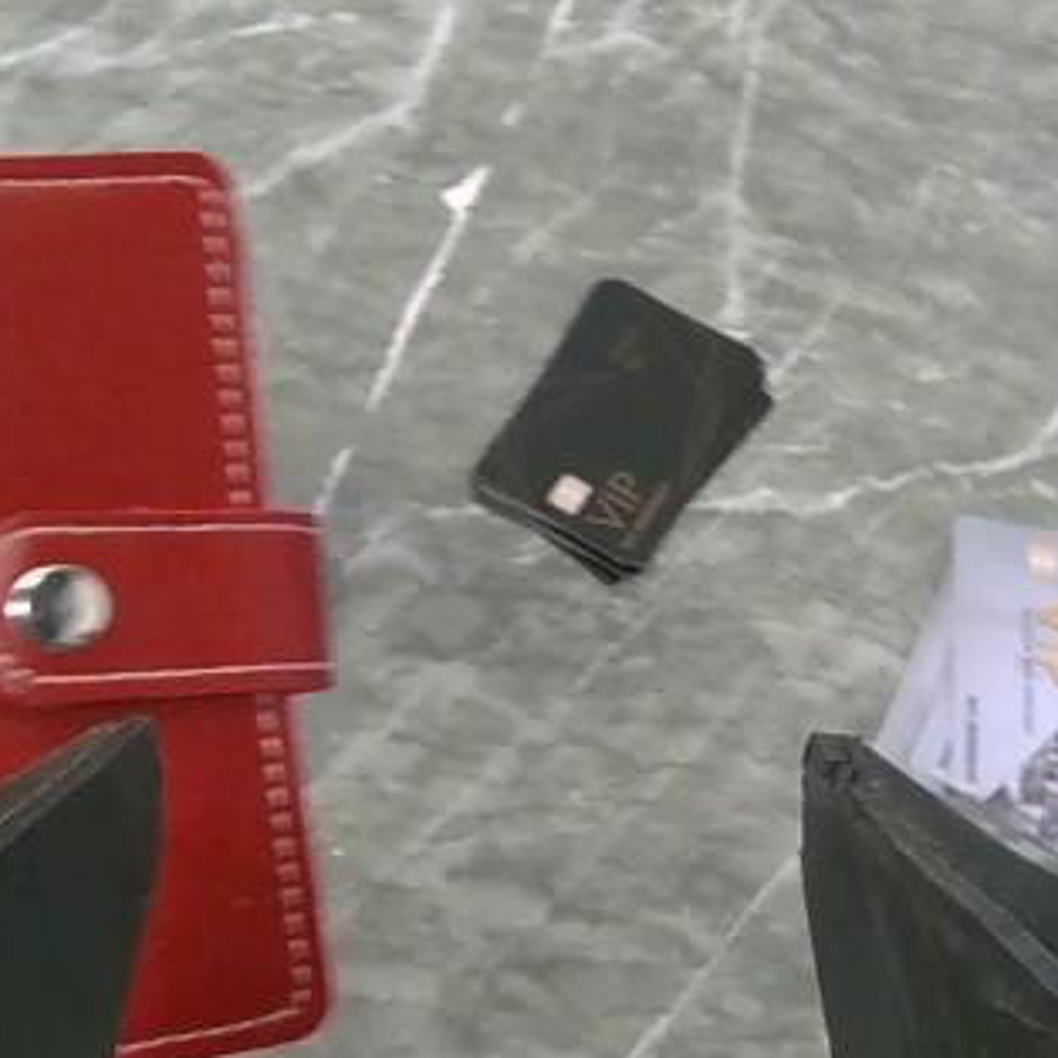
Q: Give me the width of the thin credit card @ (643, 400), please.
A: approx. 5.8 cm
